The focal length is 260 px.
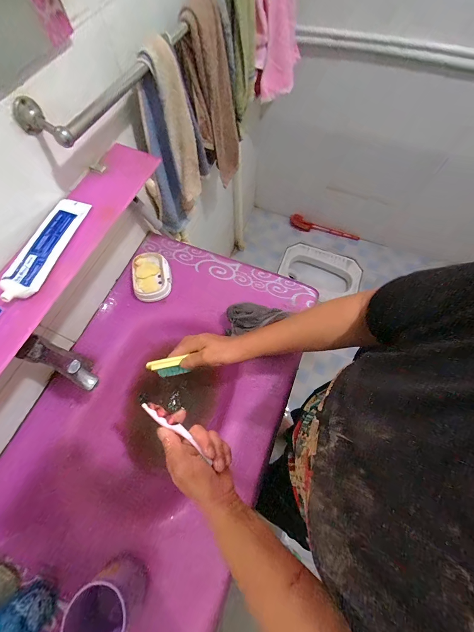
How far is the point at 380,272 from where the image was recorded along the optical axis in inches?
63.76

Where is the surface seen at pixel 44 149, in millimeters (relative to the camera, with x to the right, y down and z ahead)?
(-294, -254, 394)

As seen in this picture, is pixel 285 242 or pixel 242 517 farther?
pixel 285 242

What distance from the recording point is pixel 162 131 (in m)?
0.539

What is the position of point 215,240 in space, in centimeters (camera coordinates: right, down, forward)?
(-12.5, -44.5, 152.7)

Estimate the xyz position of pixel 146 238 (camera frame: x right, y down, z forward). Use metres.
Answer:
(-0.251, -0.215, 0.716)

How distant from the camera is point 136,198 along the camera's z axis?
0.598 m

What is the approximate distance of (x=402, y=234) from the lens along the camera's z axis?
5.257ft

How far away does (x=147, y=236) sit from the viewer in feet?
2.349

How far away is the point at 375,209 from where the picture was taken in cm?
153.8

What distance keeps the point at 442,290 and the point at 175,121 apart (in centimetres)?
56.9

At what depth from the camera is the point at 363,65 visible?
1009mm

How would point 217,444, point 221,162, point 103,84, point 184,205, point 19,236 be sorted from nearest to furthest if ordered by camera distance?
1. point 217,444
2. point 19,236
3. point 103,84
4. point 184,205
5. point 221,162

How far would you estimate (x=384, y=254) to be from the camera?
165.0 centimetres

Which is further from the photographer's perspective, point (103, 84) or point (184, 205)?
point (184, 205)

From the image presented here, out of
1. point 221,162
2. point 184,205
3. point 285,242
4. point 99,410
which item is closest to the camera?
point 99,410

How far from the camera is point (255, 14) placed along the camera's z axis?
2.246 ft

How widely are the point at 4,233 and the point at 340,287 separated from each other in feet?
5.338

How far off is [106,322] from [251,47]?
840mm

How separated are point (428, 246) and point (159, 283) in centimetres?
171.5

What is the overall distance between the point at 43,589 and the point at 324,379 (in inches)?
46.83

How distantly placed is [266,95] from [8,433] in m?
1.280
